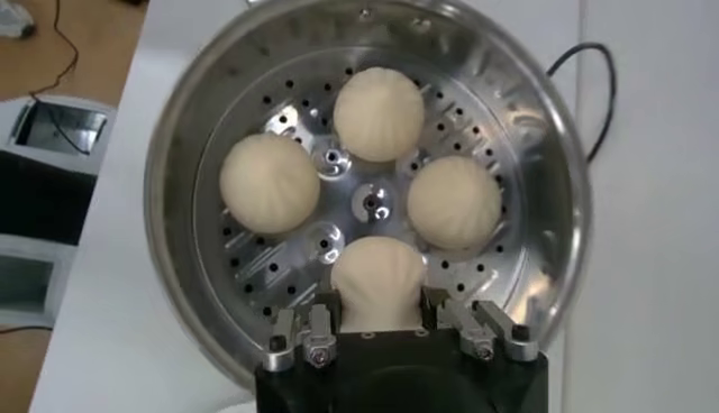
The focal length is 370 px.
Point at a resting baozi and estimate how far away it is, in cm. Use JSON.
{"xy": [267, 183], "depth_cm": 26.2}
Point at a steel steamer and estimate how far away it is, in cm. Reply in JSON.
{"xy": [184, 135], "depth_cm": 25.4}
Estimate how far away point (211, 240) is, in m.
0.287
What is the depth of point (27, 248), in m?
0.840
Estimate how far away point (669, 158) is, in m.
0.483
